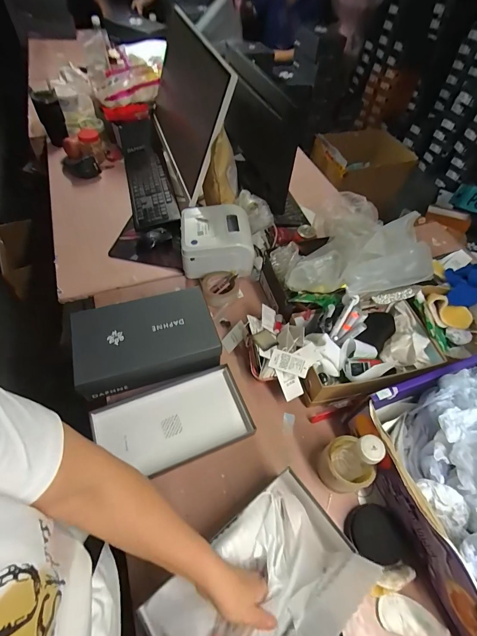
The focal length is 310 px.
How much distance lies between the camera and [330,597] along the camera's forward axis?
16.89 inches

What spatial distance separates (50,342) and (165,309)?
1723 mm

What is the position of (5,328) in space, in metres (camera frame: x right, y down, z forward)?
(-1.453, 0.063, 1.941)

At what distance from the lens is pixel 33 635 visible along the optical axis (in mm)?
210

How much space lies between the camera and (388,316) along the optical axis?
0.77 m

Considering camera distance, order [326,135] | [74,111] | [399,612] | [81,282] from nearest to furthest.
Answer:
[399,612] < [81,282] < [74,111] < [326,135]

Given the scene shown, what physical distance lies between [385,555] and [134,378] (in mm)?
566

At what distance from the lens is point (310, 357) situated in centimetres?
64.2

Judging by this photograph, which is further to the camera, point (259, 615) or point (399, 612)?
point (399, 612)

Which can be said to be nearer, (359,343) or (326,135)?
(359,343)

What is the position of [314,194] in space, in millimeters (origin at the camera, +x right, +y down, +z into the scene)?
(257, -420, 1057)

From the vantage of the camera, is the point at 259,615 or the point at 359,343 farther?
the point at 359,343

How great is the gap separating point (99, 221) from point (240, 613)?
41.80 inches

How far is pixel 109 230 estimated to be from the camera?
3.370ft

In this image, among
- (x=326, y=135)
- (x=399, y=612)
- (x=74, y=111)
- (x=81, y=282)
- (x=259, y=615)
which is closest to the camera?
(x=259, y=615)

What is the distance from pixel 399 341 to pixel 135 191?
92.7cm

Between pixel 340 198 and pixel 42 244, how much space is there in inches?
51.74

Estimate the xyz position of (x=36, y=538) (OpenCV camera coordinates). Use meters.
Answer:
(-0.153, 0.167, 0.235)

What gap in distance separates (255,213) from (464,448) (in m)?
0.77

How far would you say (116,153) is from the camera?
114.3 centimetres

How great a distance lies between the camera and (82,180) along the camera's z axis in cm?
109.8

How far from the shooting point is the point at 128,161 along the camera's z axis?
1.13m

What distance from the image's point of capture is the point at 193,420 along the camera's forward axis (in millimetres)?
663
